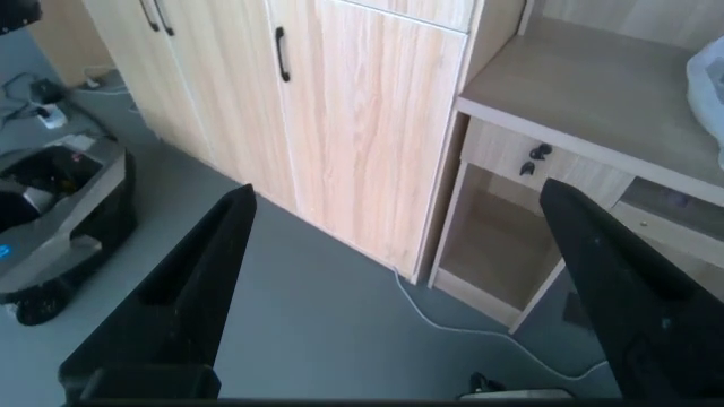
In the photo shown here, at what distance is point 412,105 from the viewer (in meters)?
0.672

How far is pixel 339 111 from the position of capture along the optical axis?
2.534ft

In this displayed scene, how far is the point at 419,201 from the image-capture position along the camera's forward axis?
2.670 ft

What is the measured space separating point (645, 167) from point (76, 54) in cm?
191.6

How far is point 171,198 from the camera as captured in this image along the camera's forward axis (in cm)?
121.1

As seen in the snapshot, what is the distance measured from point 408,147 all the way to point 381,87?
5.02 inches

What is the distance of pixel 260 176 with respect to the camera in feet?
3.629

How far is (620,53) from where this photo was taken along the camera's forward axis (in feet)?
2.354

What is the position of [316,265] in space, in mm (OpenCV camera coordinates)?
(-127, 161, 1077)

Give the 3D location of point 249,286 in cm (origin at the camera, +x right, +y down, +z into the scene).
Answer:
(-30.8, 21.4, 103.8)

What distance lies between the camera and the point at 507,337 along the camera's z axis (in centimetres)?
96.6

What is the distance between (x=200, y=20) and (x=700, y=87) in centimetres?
94.9

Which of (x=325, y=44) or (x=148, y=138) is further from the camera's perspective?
(x=148, y=138)

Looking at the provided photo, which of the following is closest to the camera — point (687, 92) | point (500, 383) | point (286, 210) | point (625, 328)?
point (625, 328)

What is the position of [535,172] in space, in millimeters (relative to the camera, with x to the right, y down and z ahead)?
(297, -63, 633)

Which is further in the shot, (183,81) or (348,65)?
(183,81)

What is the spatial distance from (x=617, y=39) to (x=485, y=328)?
721 millimetres

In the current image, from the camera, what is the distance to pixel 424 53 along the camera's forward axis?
60.1 cm

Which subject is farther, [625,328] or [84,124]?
[84,124]

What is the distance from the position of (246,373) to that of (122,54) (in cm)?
98.1

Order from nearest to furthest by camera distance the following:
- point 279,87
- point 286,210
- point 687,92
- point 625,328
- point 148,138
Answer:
point 625,328, point 687,92, point 279,87, point 286,210, point 148,138

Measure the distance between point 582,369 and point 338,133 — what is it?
822 millimetres

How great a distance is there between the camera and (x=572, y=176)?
0.605 metres
